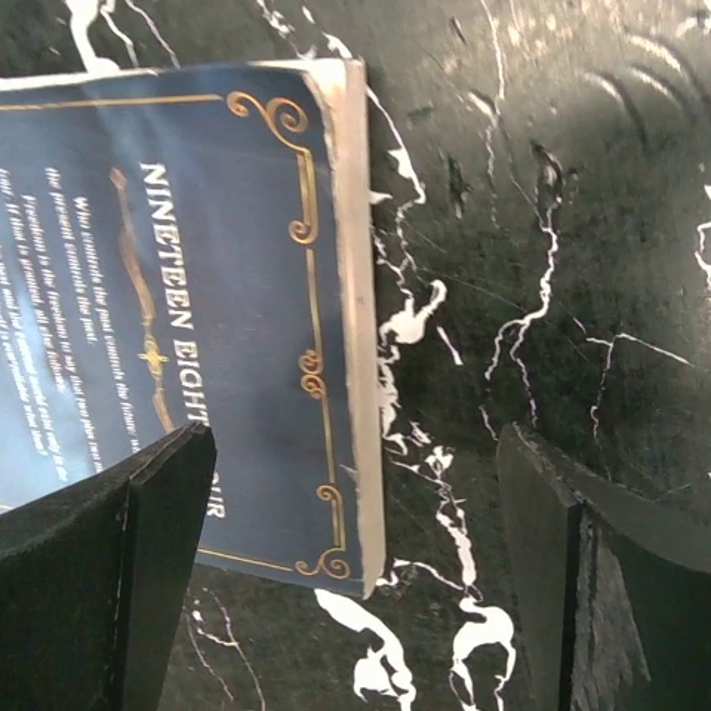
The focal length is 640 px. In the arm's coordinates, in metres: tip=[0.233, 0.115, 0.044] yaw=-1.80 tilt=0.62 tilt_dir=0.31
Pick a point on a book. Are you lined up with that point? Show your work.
Book: at (68, 248)
Going straight down, the gripper lands at: (396, 388)
Error right in the image ≈ -0.084 m
Error up in the image ≈ 0.038 m
Image right, in the arm's axes = (cos(yaw), sin(yaw)) = (cos(-1.80), sin(-1.80)) = (-0.227, -0.974)
Image up, in the arm's axes = (-sin(yaw), cos(yaw)) = (0.974, -0.227)
Move = error right · image right + error up · image up = -0.084 · (-0.227, -0.974) + 0.038 · (0.974, -0.227) = (0.056, 0.073) m
New position = tip + move = (0.233, 0.115) + (0.056, 0.073) = (0.289, 0.188) m
Distance to move = √(0.056² + 0.073²) = 0.092 m
Lined up (within 0.02 m)? 0.092 ≥ 0.02, so no
